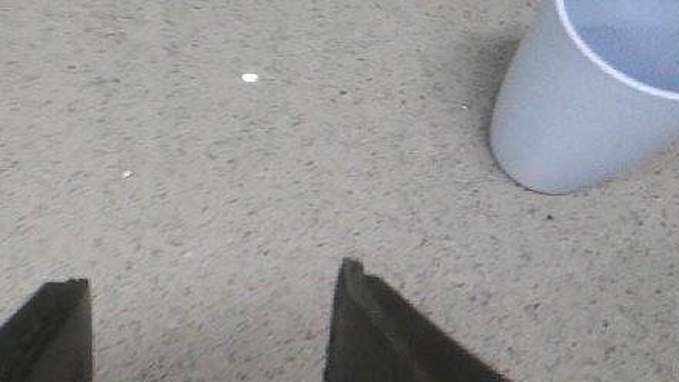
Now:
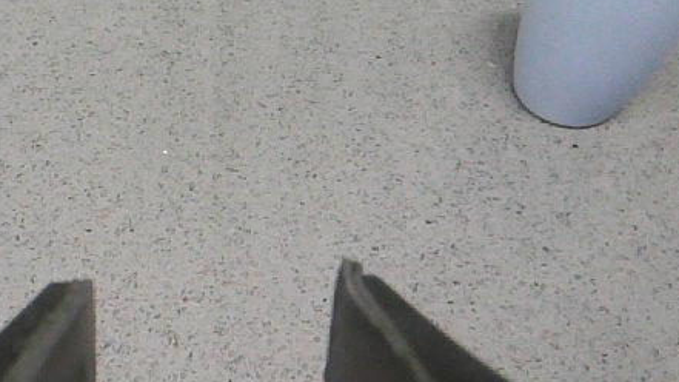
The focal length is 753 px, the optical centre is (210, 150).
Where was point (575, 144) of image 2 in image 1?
[549, 214]
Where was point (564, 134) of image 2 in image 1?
[539, 202]
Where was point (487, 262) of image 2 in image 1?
hidden
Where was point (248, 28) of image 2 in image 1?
[197, 48]
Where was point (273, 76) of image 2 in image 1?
[223, 116]
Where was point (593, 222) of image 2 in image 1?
[561, 317]
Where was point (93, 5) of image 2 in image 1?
[14, 9]
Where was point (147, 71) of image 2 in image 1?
[78, 106]
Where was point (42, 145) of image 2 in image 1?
out of view
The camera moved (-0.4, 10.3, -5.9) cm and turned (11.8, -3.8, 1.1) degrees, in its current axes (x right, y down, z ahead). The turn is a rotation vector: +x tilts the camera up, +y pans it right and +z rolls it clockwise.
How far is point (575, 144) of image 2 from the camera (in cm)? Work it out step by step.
Same point in image 1: (549, 214)
Lens distortion: small
Without the rotation = (549, 214) rotated by (-11.8, 3.8, -1.1) degrees = (629, 373)
Shift in y = 373 - 144 = 229 px
Pixels from centre = 373 - 150 = 223 px
Depth = (focal length · move down - pixels from centre · move ahead) / shift = (753 · 10.3 - 223 · (-5.9)) / 229 = (7755.9 - (-1315.7)) / 229 = 9071.6 / 229 = 39.6 cm
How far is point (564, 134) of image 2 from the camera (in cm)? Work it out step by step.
Same point in image 1: (539, 202)
Lens distortion: small
Without the rotation = (539, 202) rotated by (-11.8, 3.8, -1.1) degrees = (616, 359)
Shift in y = 359 - 134 = 225 px
Pixels from centre = 359 - 150 = 209 px
Depth = (focal length · move down - pixels from centre · move ahead) / shift = (753 · 10.3 - 209 · (-5.9)) / 225 = (7755.9 - (-1233.1)) / 225 = 8989 / 225 = 40.0 cm
